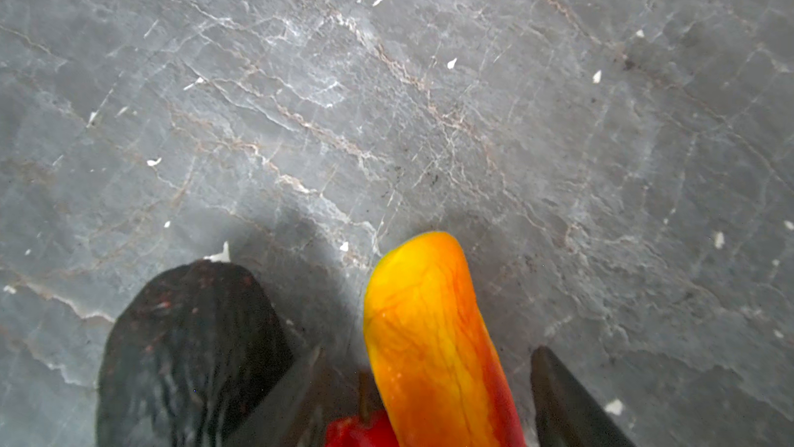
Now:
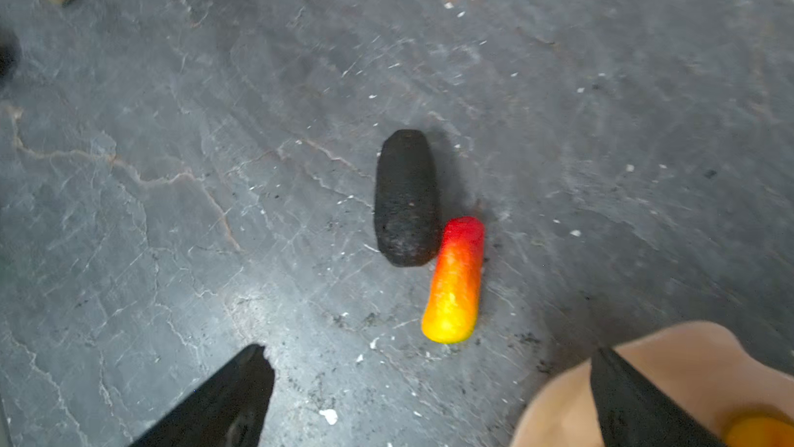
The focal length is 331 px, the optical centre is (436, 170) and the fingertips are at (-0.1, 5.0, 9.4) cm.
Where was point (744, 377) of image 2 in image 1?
out of view
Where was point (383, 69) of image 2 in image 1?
[172, 95]
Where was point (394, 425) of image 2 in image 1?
out of view
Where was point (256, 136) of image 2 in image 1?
out of view
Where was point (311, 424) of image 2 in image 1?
out of view
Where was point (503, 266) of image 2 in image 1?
out of view
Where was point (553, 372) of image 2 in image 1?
out of view
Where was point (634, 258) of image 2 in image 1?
[745, 446]
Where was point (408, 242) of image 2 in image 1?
out of view
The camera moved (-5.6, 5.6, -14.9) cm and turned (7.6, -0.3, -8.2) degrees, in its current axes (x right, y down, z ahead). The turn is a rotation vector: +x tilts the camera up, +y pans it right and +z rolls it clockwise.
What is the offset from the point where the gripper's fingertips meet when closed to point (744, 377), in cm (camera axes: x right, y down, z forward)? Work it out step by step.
Same point in image 1: out of view, so can't triangulate
Estimated depth ≈ 19.0 cm
Right of the camera ≈ 17.8 cm
Down from the camera ≈ 11.1 cm
Offset = (right, down, depth) − fingertips = (17.8, 11.1, 19.0) − (-0.1, 5.0, 9.4) = (17.9, 6.1, 9.6) cm
Would closing now pinch that exact spot? no
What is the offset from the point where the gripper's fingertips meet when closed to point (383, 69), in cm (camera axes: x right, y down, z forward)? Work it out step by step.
Same point in image 1: (172, 95)
Lens distortion: small
Corrected for the turn = (172, 95) rotated by (-7.6, 0.3, 8.2) degrees = (192, 105)
Shift in x = 192 − 383 = -191 px
Pixels from centre = 192 − 436 = -244 px
Depth = (focal length × move right − pixels from centre × move ahead) ÷ shift = (331 × (-5.6) − (-244) × (-14.9)) ÷ (-191) = (-1853.6 − 3635.6) ÷ (-191) = -5489.2 ÷ (-191) = 28.7 cm
Right of the camera ≈ -4.6 cm
Down from the camera ≈ -8.2 cm
Offset = (right, down, depth) − fingertips = (-4.6, -8.2, 28.7) − (-0.1, 5.0, 9.4) = (-4.5, -13.2, 19.3) cm
Would closing now pinch that exact spot? no
